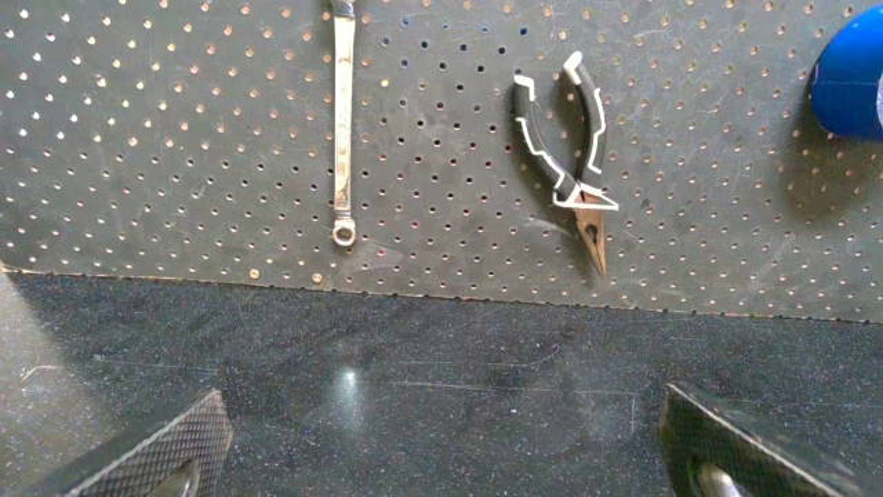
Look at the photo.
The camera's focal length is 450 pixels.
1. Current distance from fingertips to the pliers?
26.5 centimeters.
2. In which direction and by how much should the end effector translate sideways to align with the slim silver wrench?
Left 8.2 centimeters.
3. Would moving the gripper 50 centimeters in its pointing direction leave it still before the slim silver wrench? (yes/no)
No.
